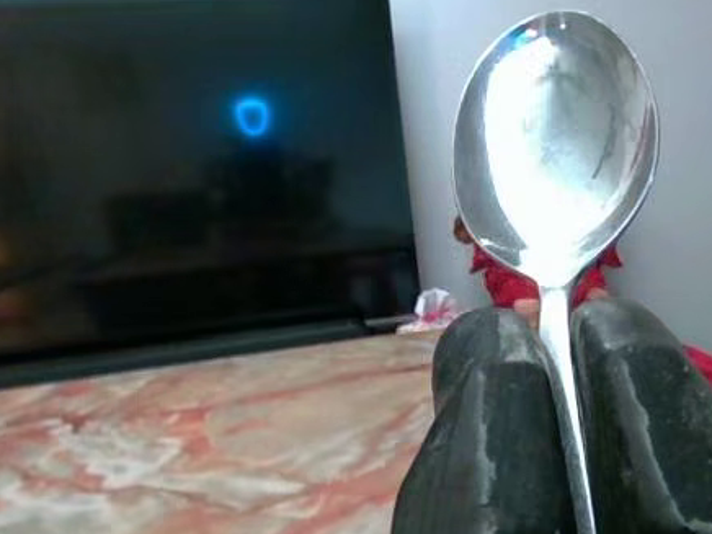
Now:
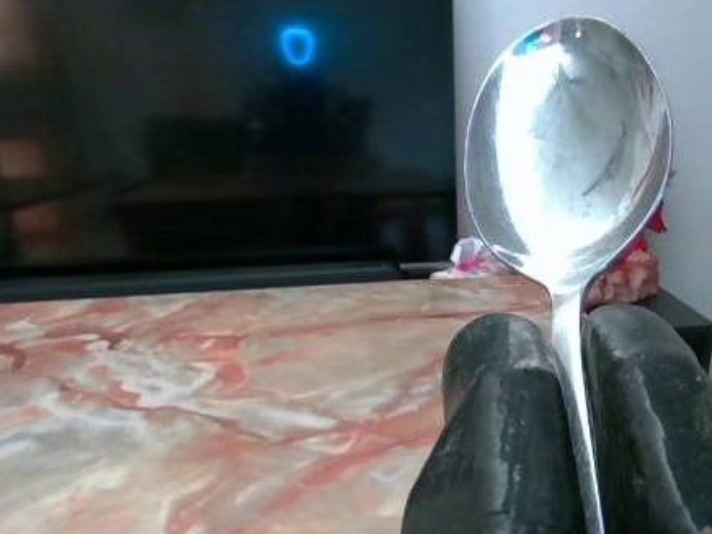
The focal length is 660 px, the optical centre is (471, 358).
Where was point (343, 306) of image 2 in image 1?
[308, 368]
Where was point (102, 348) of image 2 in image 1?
[65, 432]
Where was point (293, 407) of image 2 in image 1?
[260, 474]
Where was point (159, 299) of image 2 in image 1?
[122, 377]
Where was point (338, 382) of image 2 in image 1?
[305, 446]
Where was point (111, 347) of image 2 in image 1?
[75, 430]
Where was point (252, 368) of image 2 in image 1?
[218, 438]
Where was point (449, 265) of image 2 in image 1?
[414, 317]
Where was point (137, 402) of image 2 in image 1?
[103, 484]
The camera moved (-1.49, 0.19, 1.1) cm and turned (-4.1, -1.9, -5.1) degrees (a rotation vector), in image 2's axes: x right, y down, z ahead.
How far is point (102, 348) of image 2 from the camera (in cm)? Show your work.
Match in image 1: (65, 432)
Lens distortion: small
Without the rotation = (65, 432) rotated by (4.1, 1.9, 5.1) degrees = (93, 349)
Shift in x = 93 - 102 = -9 px, too small to triangulate
Estimated depth ≈ 65.3 cm
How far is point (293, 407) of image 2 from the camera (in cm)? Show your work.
Match in image 1: (260, 474)
Lens distortion: small
Without the rotation = (260, 474) rotated by (4.1, 1.9, 5.1) degrees = (278, 407)
Shift in x = 278 - 293 = -15 px
Pixels from centre = 278 - 471 = -193 px
Depth = (focal length × move right - pixels from centre × move ahead) / shift = (660 × (-1.49) - (-193) × 1.1) / (-15) = (-983.4 - (-212.3)) / (-15) = -771.1 / (-15) = 51.4 cm
